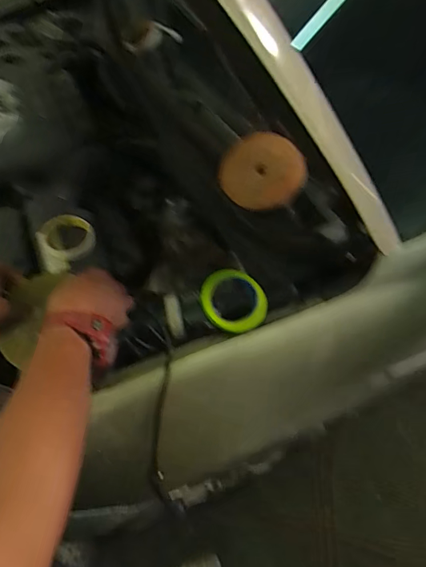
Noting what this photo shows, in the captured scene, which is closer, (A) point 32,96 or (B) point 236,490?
(A) point 32,96

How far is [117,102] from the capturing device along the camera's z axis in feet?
3.589

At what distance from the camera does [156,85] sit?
3.010 feet

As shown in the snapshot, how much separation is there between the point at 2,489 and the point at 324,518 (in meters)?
1.155

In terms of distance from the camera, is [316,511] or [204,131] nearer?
[204,131]

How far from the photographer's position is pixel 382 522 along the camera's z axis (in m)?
1.214

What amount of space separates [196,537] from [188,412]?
780 mm

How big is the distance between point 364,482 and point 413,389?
0.354 metres

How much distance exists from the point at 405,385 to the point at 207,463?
0.695m

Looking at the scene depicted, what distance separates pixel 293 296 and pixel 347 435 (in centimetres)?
84.3

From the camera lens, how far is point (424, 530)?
3.964 feet

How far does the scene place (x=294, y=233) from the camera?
27.67 inches

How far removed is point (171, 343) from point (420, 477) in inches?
43.71

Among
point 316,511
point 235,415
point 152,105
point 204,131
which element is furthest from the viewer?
point 316,511

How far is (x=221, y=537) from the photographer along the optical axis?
1190 millimetres

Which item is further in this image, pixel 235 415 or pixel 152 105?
pixel 152 105

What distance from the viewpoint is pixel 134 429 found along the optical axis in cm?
62.3

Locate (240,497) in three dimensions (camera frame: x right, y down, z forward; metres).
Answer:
(0.083, 0.654, 1.226)

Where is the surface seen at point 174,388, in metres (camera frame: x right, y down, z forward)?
(-0.059, 0.161, 0.614)

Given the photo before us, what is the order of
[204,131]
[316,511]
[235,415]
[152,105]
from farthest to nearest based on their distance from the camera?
1. [316,511]
2. [152,105]
3. [204,131]
4. [235,415]

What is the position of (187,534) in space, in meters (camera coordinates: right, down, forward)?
(-0.076, 0.748, 1.191)

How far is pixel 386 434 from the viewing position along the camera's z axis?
129.9cm

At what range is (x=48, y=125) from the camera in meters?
1.017
